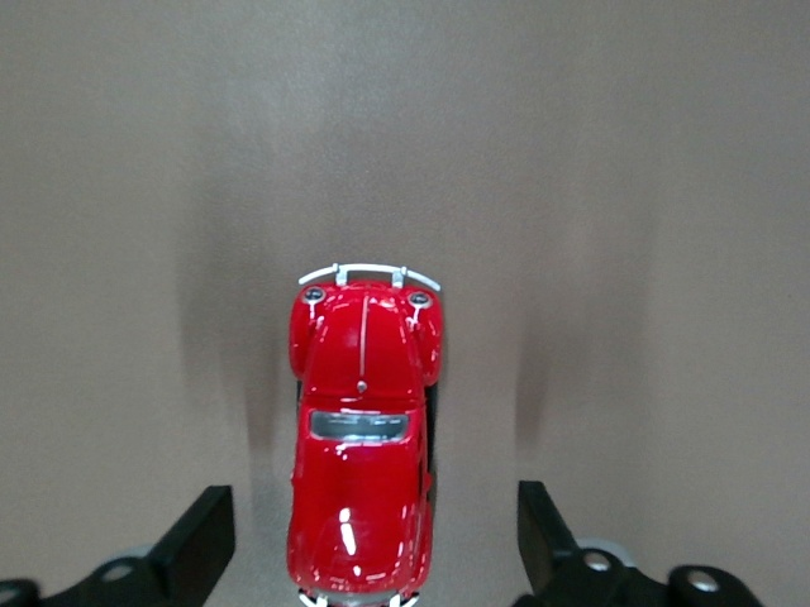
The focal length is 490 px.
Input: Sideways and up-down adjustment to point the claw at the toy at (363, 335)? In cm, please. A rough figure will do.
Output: 0 left / 6 up
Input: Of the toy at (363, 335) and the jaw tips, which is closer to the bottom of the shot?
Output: the jaw tips
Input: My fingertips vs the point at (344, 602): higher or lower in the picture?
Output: higher
